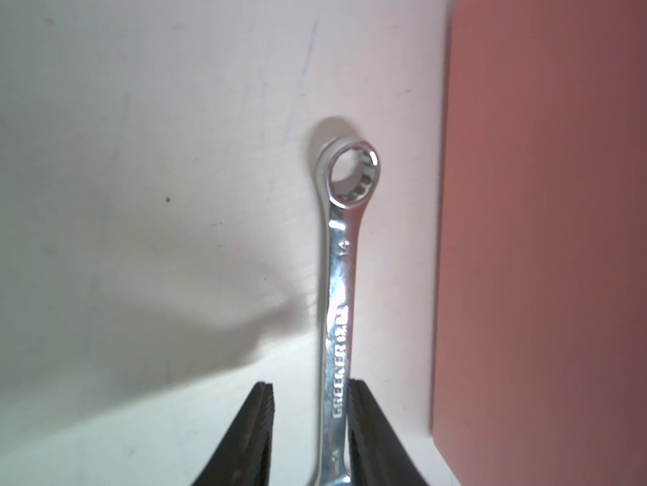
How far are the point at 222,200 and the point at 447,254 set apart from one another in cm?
9.4

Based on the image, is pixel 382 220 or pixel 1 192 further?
pixel 382 220

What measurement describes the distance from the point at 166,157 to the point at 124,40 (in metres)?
0.026

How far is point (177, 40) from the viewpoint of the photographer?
2.65 inches

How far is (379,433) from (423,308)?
2.85 inches

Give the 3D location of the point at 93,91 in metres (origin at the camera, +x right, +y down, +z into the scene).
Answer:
(-0.056, -0.035, 0.063)

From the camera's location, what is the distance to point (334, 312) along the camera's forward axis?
10.6cm

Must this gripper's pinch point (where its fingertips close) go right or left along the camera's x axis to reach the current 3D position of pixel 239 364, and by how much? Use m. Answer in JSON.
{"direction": "left", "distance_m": 0.027}

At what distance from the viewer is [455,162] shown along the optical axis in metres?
0.107

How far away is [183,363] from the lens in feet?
0.297

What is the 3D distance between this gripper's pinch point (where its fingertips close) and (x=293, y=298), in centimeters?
3.2

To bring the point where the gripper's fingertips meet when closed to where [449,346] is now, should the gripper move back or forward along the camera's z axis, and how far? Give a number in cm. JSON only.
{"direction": "forward", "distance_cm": 3.4}

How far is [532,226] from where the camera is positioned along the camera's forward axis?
0.083 metres

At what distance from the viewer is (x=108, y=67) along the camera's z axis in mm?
63

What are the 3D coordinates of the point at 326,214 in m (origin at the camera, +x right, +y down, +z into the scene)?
(0.001, -0.009, 0.094)

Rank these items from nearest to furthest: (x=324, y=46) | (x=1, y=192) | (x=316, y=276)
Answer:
(x=1, y=192), (x=324, y=46), (x=316, y=276)

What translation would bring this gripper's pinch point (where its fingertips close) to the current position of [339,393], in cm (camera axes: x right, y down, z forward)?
(1.1, 1.1, 2.2)

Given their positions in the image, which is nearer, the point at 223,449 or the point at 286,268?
the point at 223,449

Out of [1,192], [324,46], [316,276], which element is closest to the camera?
[1,192]

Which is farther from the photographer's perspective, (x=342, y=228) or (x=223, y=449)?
(x=342, y=228)

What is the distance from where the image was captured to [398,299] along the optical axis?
12.3 centimetres

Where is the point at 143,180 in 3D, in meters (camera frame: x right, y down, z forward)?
(-0.049, -0.016, 0.072)

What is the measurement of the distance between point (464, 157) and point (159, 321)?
11.8 centimetres

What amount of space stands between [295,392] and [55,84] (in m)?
0.119

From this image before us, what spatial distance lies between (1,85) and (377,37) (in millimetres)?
99

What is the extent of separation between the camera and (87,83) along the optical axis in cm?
6.2

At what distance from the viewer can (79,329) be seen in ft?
0.247
